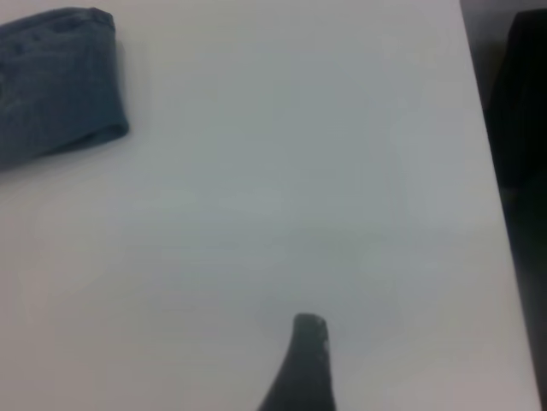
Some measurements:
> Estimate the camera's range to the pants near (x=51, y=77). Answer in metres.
0.536 m.
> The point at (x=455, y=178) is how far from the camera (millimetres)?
491 mm.
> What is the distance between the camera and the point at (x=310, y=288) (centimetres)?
43.3 cm.
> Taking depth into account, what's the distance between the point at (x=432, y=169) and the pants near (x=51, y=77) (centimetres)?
39.1 cm.
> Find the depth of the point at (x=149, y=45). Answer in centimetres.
59.6 cm.
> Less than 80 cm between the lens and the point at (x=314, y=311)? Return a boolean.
True
